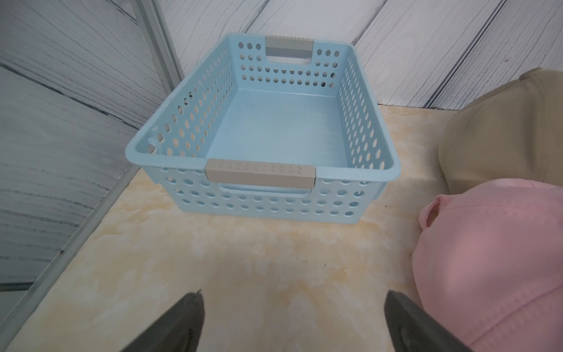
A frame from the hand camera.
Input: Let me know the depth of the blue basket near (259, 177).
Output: about 14cm
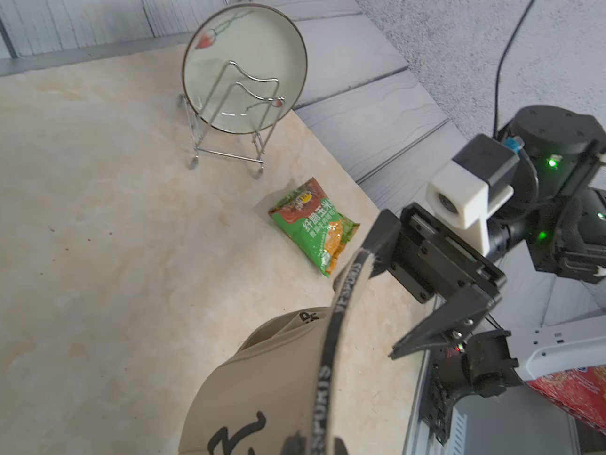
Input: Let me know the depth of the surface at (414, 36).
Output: about 62cm
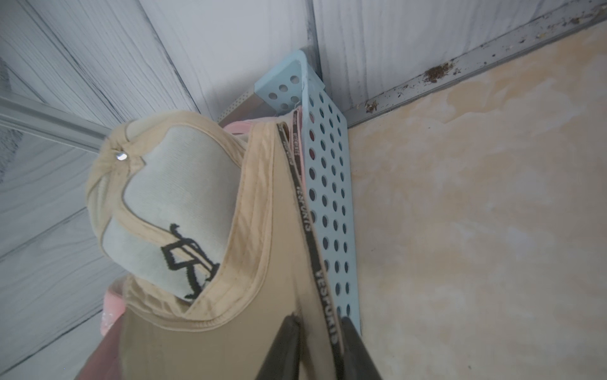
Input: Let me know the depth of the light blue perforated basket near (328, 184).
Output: about 17cm
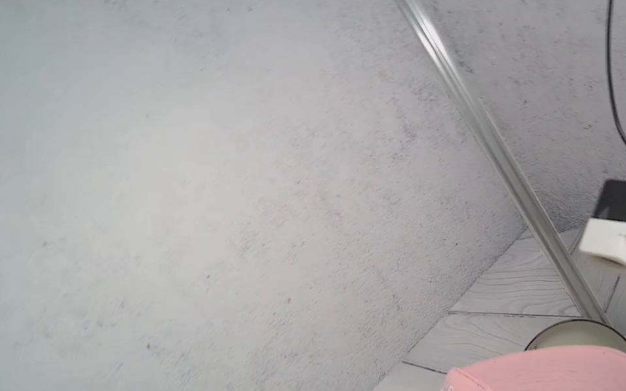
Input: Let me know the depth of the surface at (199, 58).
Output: about 72cm
